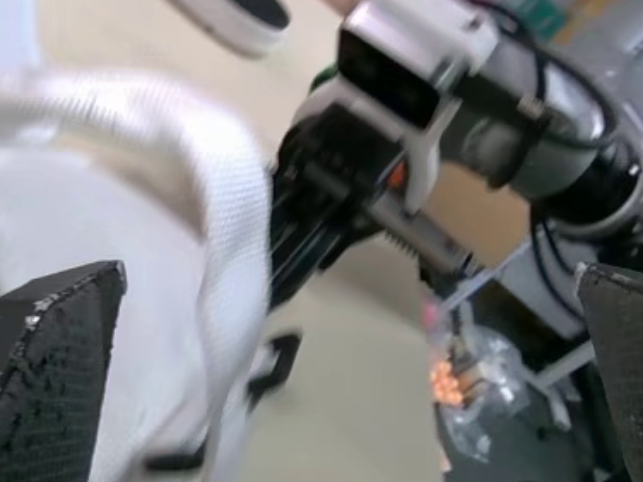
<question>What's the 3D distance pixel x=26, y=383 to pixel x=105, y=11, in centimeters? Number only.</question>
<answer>33.1</answer>
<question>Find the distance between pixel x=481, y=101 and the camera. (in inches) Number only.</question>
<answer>9.2</answer>
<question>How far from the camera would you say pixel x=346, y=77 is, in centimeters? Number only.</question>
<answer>25.0</answer>
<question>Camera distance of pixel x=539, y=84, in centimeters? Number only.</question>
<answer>29.6</answer>
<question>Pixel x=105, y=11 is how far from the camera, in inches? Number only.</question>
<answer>14.0</answer>
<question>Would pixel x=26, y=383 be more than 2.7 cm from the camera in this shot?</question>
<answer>Yes</answer>
